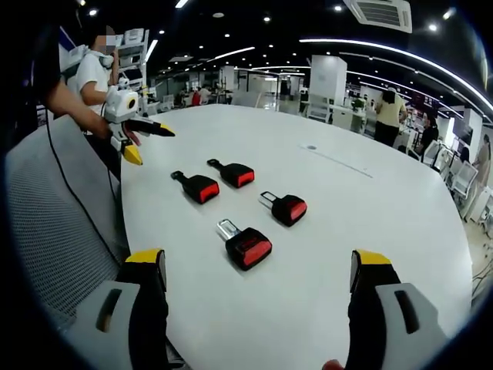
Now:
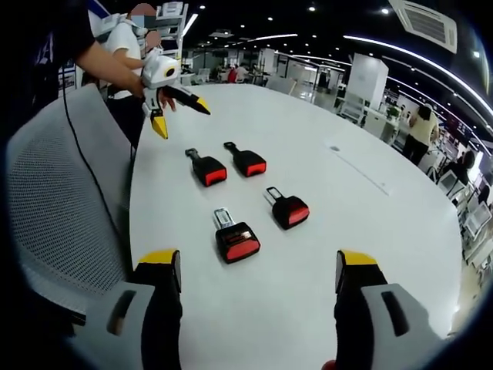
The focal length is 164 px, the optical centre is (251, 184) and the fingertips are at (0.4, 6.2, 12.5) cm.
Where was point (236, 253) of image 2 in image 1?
[252, 257]
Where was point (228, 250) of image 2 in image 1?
[244, 257]
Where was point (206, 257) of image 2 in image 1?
[221, 268]
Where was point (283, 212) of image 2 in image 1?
[284, 211]
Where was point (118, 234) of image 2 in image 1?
[120, 266]
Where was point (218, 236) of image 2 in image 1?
[229, 245]
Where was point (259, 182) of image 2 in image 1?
[252, 189]
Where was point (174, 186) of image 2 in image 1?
[168, 209]
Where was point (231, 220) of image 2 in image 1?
[236, 228]
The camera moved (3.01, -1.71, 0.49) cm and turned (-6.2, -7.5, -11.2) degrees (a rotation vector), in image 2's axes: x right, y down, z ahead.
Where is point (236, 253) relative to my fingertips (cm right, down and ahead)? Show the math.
Same point in image 1: (252, 257)
Lens distortion: small
With the camera's turn undone = (252, 257) rotated by (6.2, 7.5, 11.2) degrees = (261, 238)
Parallax in x = 261 - 236 = 25 px
Pixels from centre = 261 - 251 = 10 px
Depth = (focal length × move right - pixels from centre × move ahead) / parallax = (164 × 3.01 - 10 × 0.49) / 25 = (493.64 - 4.9) / 25 = 488.74 / 25 = 19.5 cm
Right of the camera ≈ -2.0 cm
Down from the camera ≈ 8.8 cm
From the fingertips = (right, down, depth) - fingertips = (-2.0, 8.8, 19.5) - (0.4, 6.2, 12.5) = (-2.4, 2.6, 7.0) cm
Between the fingers? no
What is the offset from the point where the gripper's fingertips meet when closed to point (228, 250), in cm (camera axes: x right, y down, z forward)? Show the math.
Same point in image 1: (244, 257)
Lens distortion: small
With the camera's turn undone = (244, 257) rotated by (6.2, 7.5, 11.2) degrees = (253, 236)
Parallax in x = 253 - 228 = 25 px
Pixels from centre = 253 - 251 = 2 px
Depth = (focal length × move right - pixels from centre × move ahead) / parallax = (164 × 3.01 - 2 × 0.49) / 25 = (493.64 - 0.98) / 25 = 492.66 / 25 = 19.7 cm
Right of the camera ≈ -3.0 cm
Down from the camera ≈ 8.5 cm
From the fingertips = (right, down, depth) - fingertips = (-3.0, 8.5, 19.7) - (0.4, 6.2, 12.5) = (-3.4, 2.3, 7.2) cm
Between the fingers? no
